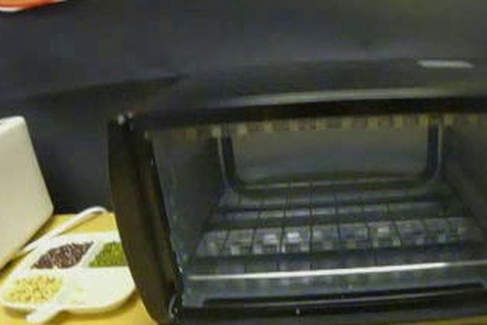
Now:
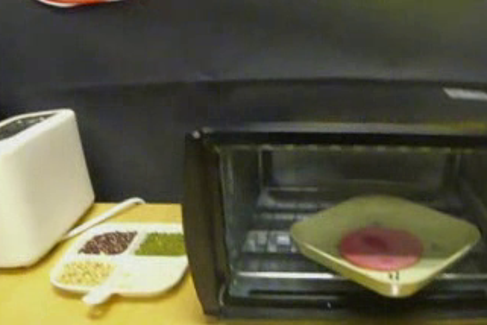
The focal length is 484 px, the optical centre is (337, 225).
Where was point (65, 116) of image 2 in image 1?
[14, 123]
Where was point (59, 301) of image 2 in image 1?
[9, 321]
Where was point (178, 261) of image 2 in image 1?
[128, 271]
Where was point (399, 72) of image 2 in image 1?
[371, 52]
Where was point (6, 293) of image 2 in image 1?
out of view
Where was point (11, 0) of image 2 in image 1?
out of view
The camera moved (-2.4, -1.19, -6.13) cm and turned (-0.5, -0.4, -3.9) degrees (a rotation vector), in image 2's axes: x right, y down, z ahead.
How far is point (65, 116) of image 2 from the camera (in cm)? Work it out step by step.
Same point in image 1: (14, 123)
Lens distortion: too large to triangulate
Depth by eye: about 55.6 cm
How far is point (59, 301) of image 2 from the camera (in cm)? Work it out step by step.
Same point in image 1: (9, 321)
Lens distortion: too large to triangulate
Depth by eye: about 43.7 cm
